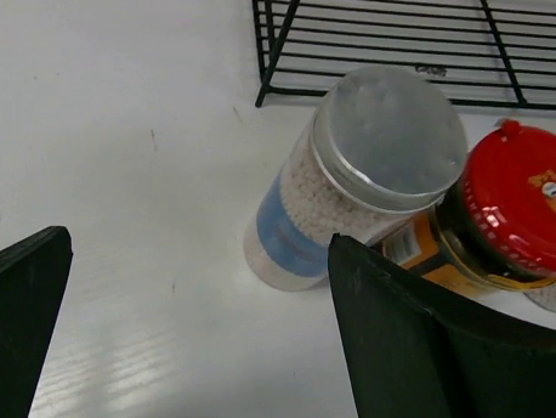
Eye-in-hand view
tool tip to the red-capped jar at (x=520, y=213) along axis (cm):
2.9
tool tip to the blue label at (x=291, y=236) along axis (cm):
4.7
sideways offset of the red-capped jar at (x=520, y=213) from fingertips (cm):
12.5 right
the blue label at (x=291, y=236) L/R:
right
